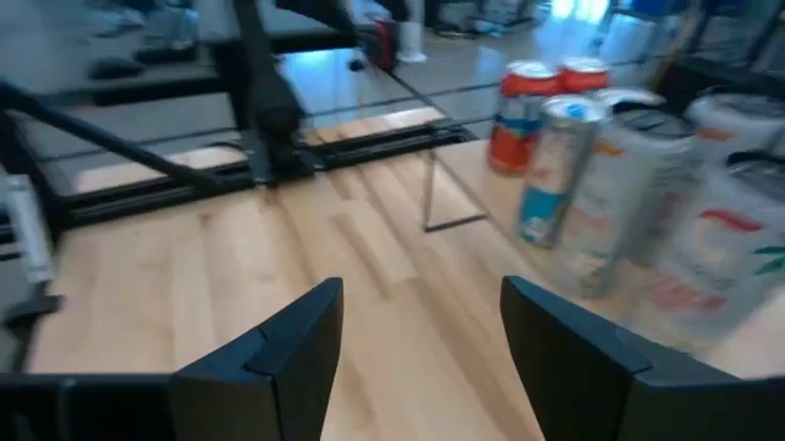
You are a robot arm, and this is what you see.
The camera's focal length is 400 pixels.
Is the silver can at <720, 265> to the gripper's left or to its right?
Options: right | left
right
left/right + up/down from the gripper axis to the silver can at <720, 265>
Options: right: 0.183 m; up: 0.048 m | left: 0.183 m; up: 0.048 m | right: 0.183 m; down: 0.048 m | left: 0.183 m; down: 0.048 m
right: 0.183 m; down: 0.048 m
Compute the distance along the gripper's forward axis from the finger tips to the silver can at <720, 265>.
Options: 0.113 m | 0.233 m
0.113 m
